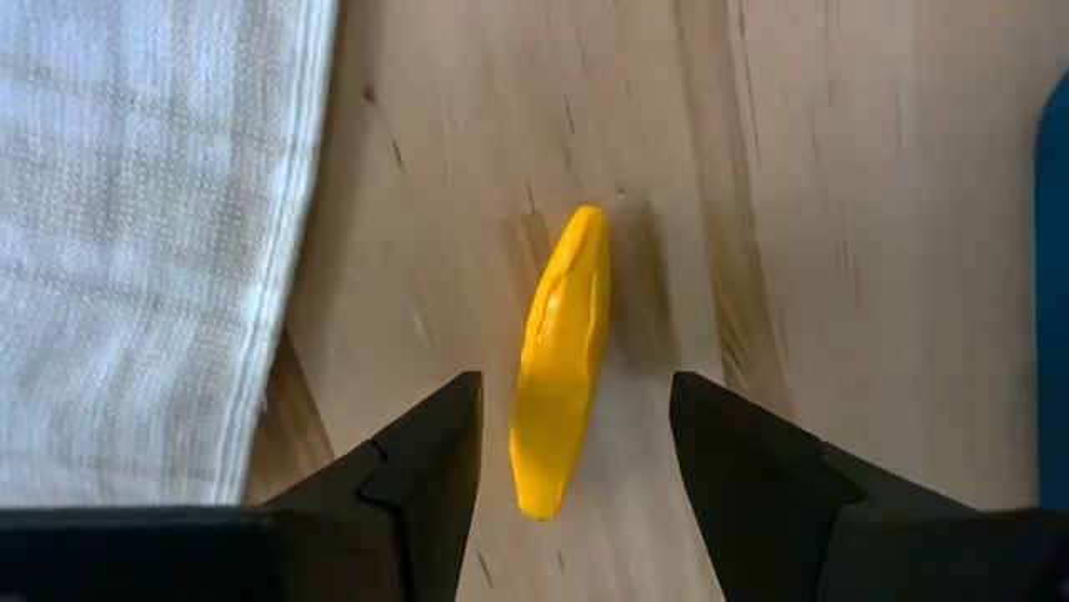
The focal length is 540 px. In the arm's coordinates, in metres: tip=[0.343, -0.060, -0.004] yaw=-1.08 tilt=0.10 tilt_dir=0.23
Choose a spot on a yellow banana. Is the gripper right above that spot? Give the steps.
Yellow banana: pixel (562, 353)
Spot straight below the gripper: (587, 400)
Error right in the picture ≈ -0.006 m
Error up in the picture ≈ 0.011 m
Picture right, in the arm's axes = (cos(yaw), sin(yaw)) = (cos(-1.08), sin(-1.08)) = (0.471, -0.882)
Picture up, in the arm's axes = (-sin(yaw), cos(yaw)) = (0.882, 0.471)
Move = error right · picture right + error up · picture up = -0.006 · (0.471, -0.882) + 0.011 · (0.882, 0.471) = (0.007, 0.010) m
Target = tip + move = (0.343, -0.060) + (0.007, 0.010) = (0.350, -0.050) m
Distance to move = √(0.007² + 0.010²) = 0.012 m
Lined up (within 0.02 m)? 0.012 < 0.02, so yes
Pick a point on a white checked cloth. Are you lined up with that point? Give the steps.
White checked cloth: pixel (164, 91)
Spot straight below the gripper: (587, 400)
Error right in the picture ≈ -0.076 m
Error up in the picture ≈ 0.060 m
Picture right, in the arm's axes = (cos(yaw), sin(yaw)) = (cos(-1.08), sin(-1.08)) = (0.471, -0.882)
Picture up, in the arm's axes = (-sin(yaw), cos(yaw)) = (0.882, 0.471)
Move = error right · picture right + error up · picture up = -0.076 · (0.471, -0.882) + 0.060 · (0.882, 0.471) = (0.017, 0.095) m
Target = tip + move = (0.343, -0.060) + (0.017, 0.095) = (0.360, 0.035) m
Distance to move = √(0.017² + 0.095²) = 0.097 m
Lined up (within 0.02 m)? 0.097 ≥ 0.02, so no
